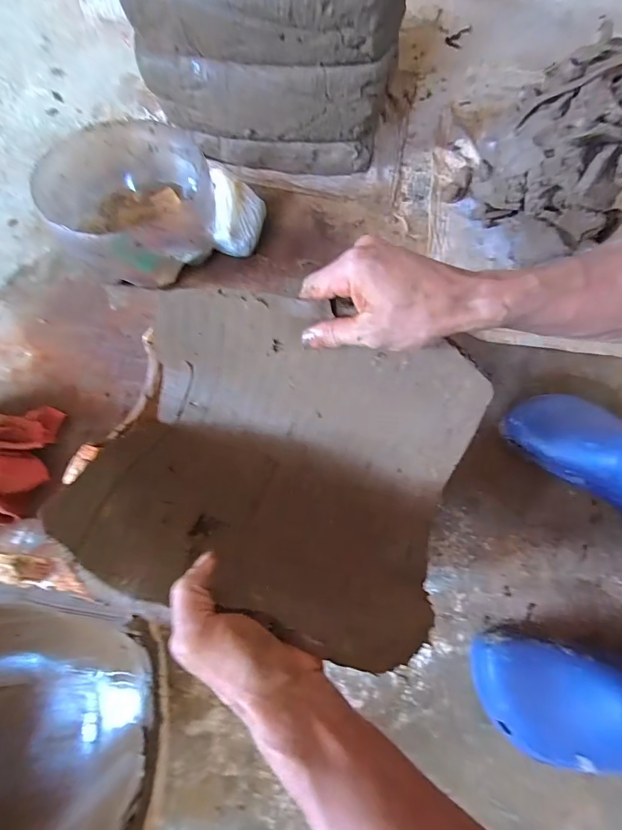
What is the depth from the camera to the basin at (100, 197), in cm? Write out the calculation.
Opposite edges: (33, 200), (215, 200)
Actual size across the line of sight ≈ 28.9 cm
Size in the image = 215 - 33 = 182 px
Focal length ≈ 380 px
Depth = focal length · actual size / size in the image = 380 · 28.9 / 182 = 60.3 cm
